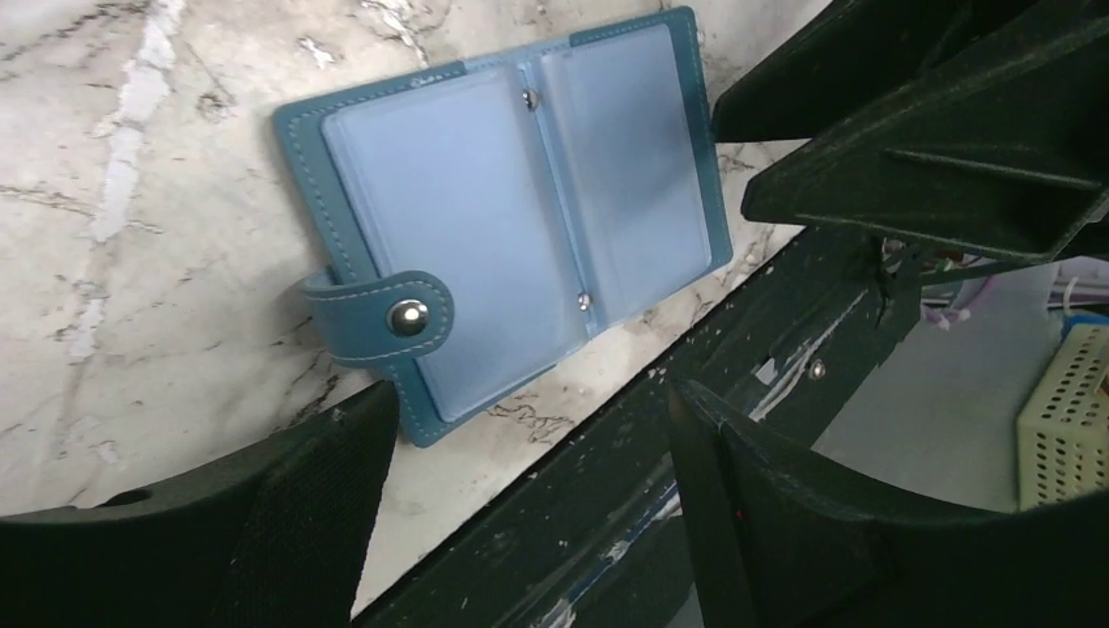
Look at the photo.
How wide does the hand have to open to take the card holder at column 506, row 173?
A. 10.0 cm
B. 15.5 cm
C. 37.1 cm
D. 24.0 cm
A.
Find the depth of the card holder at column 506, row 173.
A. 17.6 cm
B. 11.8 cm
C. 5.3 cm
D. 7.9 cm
A.
